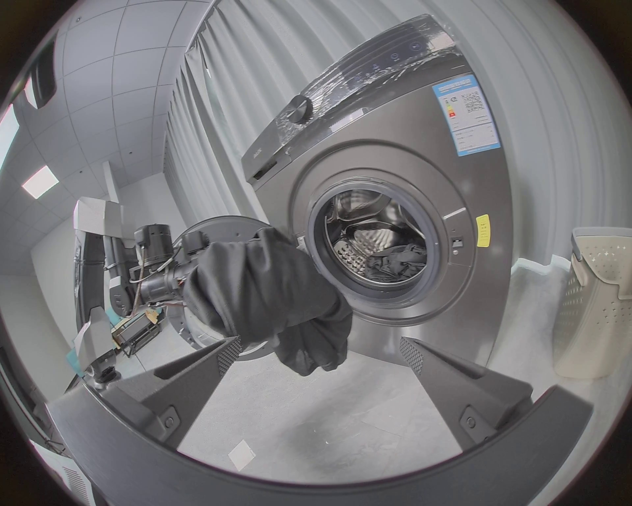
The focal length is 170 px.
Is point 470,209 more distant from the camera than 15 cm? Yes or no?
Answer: Yes
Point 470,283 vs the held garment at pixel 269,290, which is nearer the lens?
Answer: Looks like the held garment at pixel 269,290.
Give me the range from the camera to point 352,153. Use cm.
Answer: 28.3 cm, roughly.
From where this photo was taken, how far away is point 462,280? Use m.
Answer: Maybe 0.259 m.
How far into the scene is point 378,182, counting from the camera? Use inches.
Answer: That's 11.1 in.
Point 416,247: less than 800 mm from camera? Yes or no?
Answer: Yes
